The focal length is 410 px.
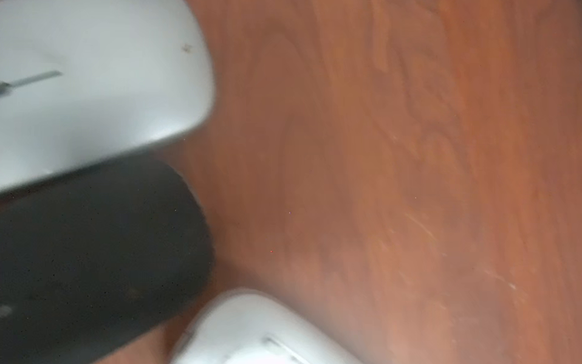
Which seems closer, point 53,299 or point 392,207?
point 53,299

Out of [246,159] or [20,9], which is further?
[246,159]

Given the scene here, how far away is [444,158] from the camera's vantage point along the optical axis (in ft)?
0.630

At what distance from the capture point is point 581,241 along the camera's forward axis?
21.1 centimetres

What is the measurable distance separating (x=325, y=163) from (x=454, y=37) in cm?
8.2

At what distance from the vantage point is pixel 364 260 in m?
0.181

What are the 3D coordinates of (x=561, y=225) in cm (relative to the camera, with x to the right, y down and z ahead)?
(12.9, 2.0, 20.8)

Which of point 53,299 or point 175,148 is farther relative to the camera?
point 175,148

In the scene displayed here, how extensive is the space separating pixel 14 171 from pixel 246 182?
0.271 ft

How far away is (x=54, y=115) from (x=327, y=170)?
105 mm

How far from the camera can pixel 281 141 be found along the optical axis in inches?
6.77

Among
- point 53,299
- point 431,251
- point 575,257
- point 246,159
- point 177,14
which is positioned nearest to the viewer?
point 53,299

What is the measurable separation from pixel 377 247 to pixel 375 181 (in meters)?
0.027

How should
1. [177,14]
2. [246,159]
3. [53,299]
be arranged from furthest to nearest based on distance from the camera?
[246,159] → [177,14] → [53,299]

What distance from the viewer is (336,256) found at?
0.177 metres

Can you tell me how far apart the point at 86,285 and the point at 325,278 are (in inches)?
3.73

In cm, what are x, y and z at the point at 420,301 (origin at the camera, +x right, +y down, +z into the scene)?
(5.7, 5.0, 18.7)

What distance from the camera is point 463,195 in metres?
0.194

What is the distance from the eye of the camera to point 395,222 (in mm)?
185

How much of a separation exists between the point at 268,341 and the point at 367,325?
0.190ft

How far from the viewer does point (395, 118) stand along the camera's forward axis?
0.186 meters

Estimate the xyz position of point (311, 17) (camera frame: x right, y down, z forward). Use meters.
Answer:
(0.008, -0.065, 0.177)

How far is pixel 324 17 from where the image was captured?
0.178 meters
